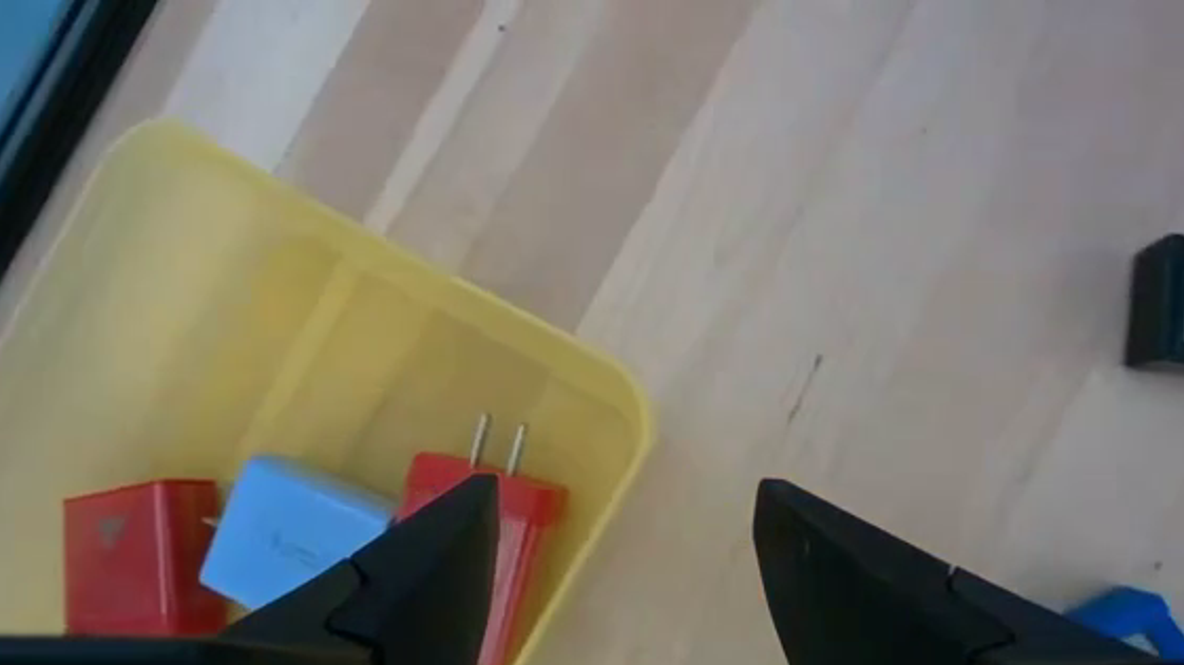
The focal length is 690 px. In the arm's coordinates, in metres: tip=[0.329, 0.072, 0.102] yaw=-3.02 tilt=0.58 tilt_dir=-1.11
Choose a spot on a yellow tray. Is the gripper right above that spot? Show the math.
Yellow tray: at (220, 317)
Where the gripper would land: (670, 514)
Gap right in the picture: about -0.169 m
Gap up in the picture: about 0.075 m
Picture right, in the arm's axes = (cos(yaw), sin(yaw)) = (cos(-3.02), sin(-3.02)) = (-0.993, -0.121)
Picture up, in the arm's axes = (-sin(yaw), cos(yaw)) = (0.121, -0.993)
Move = gap right * picture right + gap up * picture up = -0.169 * (-0.993, -0.121) + 0.075 * (0.121, -0.993) = (0.177, -0.054) m
New position = tip + move = (0.329, 0.072) + (0.177, -0.054) = (0.506, 0.018) m
Distance to move = sqrt(0.177^2 + (-0.054)^2) = 0.185 m
Lined up (within 0.02 m)? 0.185 >= 0.02, so no
